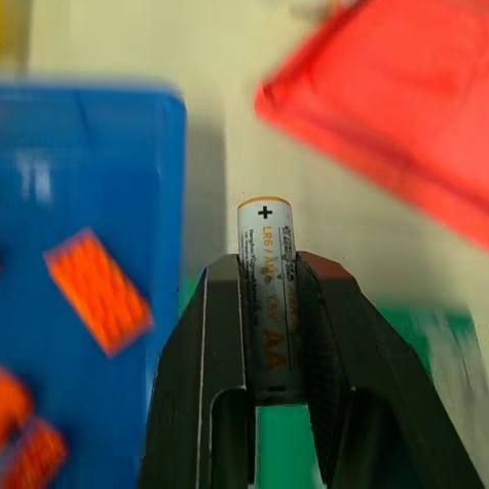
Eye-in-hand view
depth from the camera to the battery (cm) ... 9.3
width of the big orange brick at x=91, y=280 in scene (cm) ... 3.1
